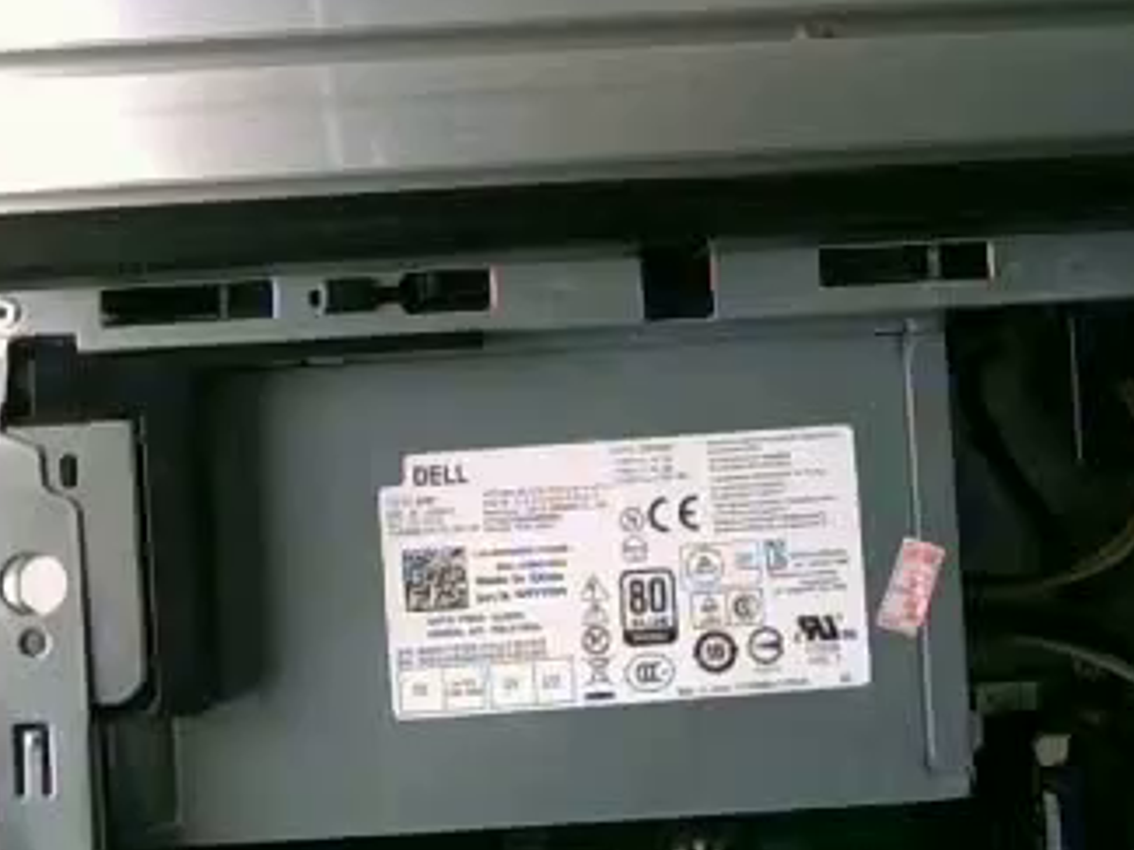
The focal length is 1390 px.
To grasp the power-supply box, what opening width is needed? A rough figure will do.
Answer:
3 in
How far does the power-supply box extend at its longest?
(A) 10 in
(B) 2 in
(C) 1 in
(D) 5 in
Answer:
(D)
